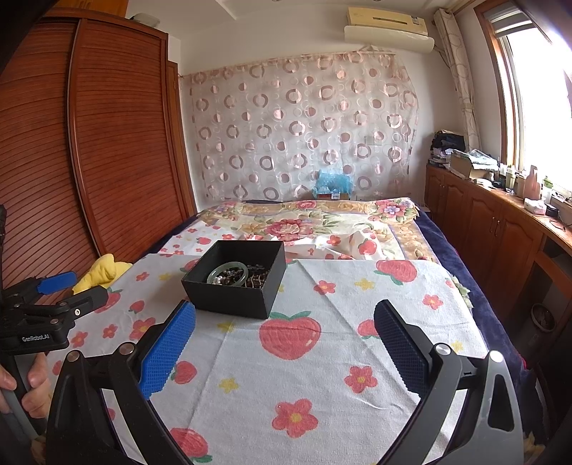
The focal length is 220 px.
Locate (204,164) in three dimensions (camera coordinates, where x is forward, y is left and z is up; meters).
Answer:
(2.156, 0.868, 0.826)

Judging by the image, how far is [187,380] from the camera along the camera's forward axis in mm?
204

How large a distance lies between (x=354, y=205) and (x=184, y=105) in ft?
6.658

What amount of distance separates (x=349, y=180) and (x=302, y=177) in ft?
1.504

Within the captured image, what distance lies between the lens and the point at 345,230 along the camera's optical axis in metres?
1.121

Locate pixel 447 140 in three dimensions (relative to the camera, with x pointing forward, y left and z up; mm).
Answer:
(1431, -1468, 915)

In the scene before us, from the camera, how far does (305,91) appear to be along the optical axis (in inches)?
66.48

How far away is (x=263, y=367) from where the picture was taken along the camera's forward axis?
222 mm

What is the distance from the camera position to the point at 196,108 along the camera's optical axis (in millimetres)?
1872

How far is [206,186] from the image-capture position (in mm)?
2272

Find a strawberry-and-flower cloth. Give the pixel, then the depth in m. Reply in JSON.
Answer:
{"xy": [322, 376], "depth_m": 0.205}

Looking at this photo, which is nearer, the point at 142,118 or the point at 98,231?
the point at 98,231

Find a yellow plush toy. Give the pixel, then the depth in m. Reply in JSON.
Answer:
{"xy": [102, 272], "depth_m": 0.512}

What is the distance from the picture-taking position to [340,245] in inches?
38.02

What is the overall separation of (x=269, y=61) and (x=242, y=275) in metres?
2.161

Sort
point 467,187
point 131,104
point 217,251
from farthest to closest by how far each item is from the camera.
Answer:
point 467,187 > point 131,104 > point 217,251

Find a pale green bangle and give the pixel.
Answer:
(229, 273)

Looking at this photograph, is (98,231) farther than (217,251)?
Yes

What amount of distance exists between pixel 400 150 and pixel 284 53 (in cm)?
144.8

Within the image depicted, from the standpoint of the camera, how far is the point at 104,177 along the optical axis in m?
0.711
